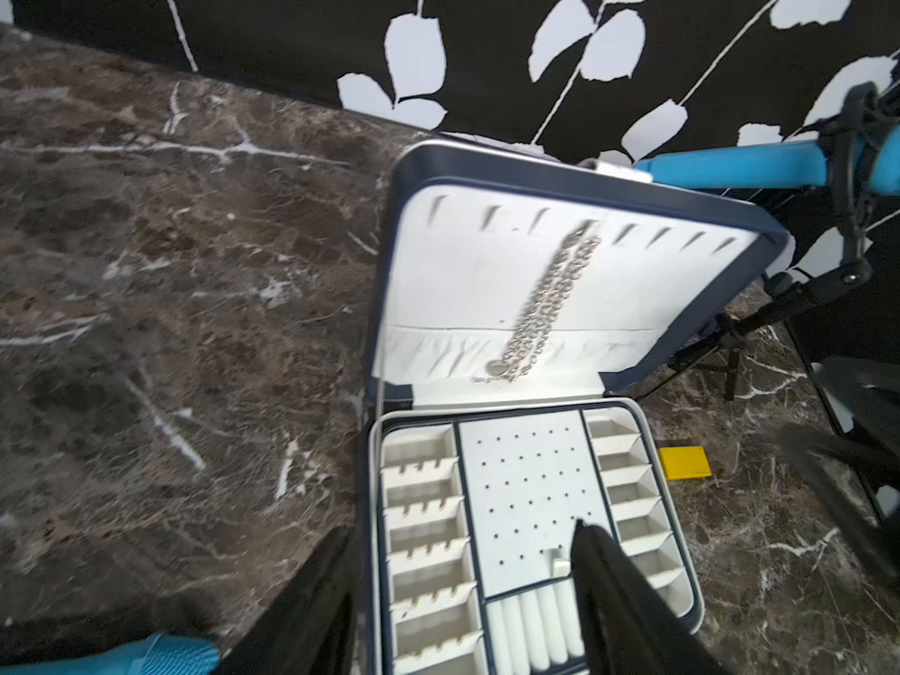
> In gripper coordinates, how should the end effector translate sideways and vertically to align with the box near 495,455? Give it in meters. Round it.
Shift 0.02 m to the right and 0.11 m down.
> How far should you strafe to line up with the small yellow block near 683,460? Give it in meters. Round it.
Roughly 0.23 m to the right.
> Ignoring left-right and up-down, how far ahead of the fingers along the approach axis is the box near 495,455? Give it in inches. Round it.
6 in in the pointing direction.
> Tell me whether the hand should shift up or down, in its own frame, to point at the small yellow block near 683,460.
Shift down.
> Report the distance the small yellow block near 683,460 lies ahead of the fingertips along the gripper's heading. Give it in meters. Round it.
Around 0.23 m to go.
